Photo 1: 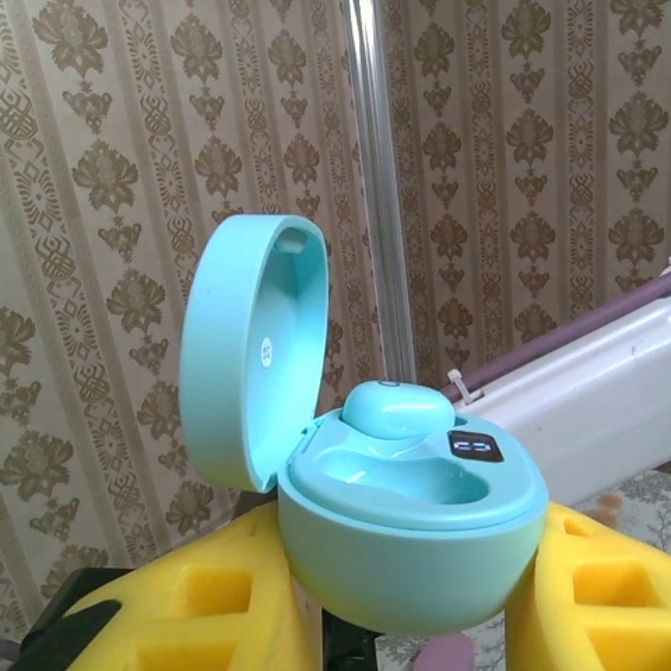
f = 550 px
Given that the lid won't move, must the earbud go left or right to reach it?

left

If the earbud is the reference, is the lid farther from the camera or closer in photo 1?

closer

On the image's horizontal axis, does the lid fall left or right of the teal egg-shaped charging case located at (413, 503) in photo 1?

left

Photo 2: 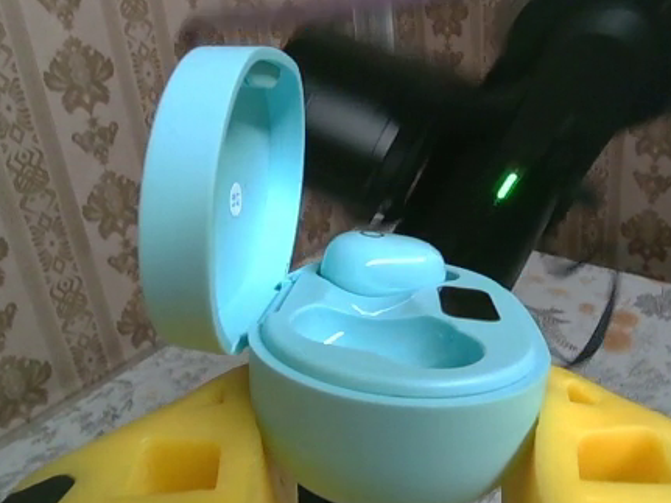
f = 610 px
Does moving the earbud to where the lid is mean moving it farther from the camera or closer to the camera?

closer

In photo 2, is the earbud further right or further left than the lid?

right

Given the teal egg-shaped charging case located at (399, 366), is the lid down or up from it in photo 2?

up

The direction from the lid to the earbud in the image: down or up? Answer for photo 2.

down

